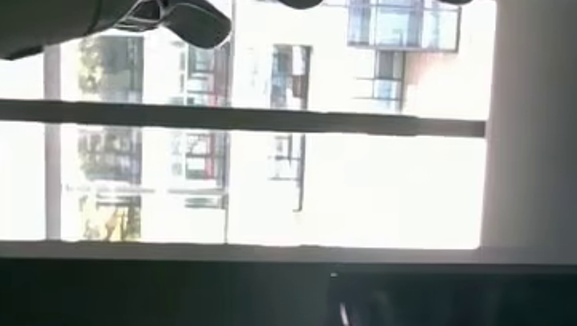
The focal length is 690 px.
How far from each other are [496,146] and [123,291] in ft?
5.719

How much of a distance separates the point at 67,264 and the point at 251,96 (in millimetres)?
1711

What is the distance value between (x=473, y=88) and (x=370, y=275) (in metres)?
1.800

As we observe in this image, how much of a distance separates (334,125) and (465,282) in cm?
166.9

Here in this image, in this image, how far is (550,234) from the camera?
79.83 inches

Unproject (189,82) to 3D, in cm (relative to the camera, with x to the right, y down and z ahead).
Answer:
(-29.7, -24.3, 208.3)

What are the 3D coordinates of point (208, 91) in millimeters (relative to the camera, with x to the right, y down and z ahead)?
(-240, -214, 2086)

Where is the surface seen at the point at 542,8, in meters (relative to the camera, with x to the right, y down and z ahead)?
(0.727, -0.442, 1.946)

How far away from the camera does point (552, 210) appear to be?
6.620 feet

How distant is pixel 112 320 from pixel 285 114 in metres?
1.693

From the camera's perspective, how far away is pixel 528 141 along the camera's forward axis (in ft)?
6.531

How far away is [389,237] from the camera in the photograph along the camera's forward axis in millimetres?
2180

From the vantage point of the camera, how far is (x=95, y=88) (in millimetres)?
2070

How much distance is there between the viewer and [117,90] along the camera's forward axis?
207.4 centimetres

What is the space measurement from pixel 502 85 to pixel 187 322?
5.682ft

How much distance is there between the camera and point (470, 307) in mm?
421

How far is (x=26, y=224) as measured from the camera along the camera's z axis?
7.040 feet

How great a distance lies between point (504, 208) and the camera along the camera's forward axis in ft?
6.627
